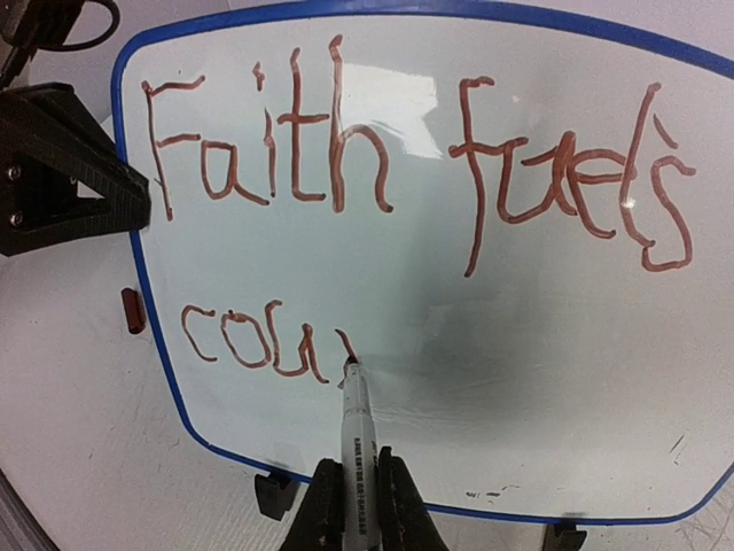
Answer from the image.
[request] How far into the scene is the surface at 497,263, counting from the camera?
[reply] Approximately 11.3 centimetres
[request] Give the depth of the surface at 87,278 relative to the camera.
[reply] Approximately 32.0 centimetres
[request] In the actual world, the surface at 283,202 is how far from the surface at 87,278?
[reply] Approximately 30.8 centimetres
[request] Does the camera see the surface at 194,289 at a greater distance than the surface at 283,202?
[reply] Yes
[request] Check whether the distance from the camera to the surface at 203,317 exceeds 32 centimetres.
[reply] No
